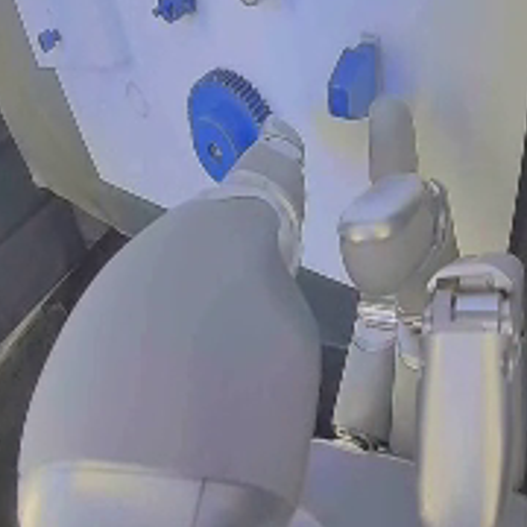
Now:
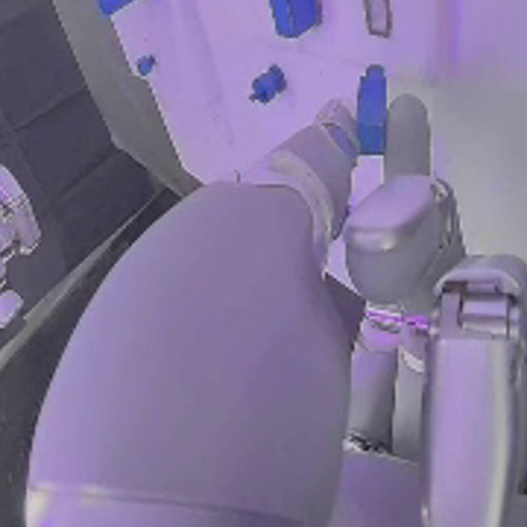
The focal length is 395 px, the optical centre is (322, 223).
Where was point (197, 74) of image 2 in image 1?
[100, 28]
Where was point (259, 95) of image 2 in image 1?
[163, 10]
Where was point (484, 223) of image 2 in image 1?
[445, 85]
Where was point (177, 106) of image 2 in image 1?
[86, 96]
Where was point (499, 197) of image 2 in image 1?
[460, 35]
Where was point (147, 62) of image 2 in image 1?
[51, 38]
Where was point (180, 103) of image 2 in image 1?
[88, 89]
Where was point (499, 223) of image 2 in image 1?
[464, 76]
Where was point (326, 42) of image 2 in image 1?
out of view
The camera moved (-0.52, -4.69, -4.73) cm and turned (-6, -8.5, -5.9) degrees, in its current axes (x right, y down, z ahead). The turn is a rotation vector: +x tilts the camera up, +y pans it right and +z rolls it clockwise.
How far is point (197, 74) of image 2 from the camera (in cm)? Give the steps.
Match in image 1: (100, 28)
Lens distortion: too large to triangulate
Depth: about 26.5 cm
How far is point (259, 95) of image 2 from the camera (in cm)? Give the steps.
Match in image 1: (163, 10)
Lens distortion: too large to triangulate
Depth: about 21.4 cm
